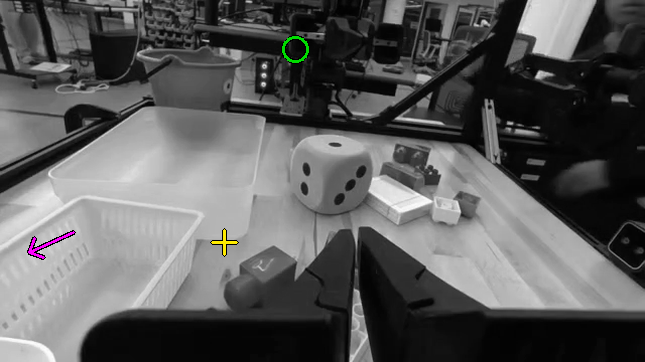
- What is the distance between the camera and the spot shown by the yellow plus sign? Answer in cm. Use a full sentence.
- Seen from the camera, the spot shown by the yellow plus sign lies at a depth of 34.3 cm.
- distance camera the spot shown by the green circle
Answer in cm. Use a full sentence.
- As far as I can tell, the spot shown by the green circle is 52.1 cm from the camera.
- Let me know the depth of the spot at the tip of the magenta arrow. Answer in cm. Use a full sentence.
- The distance from the camera to the spot at the tip of the magenta arrow is 23.7 cm.
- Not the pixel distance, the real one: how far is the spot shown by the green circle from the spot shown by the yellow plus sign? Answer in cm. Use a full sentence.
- The estimated distance from the spot shown by the yellow plus sign to the spot shown by the green circle is 33.6 cm.
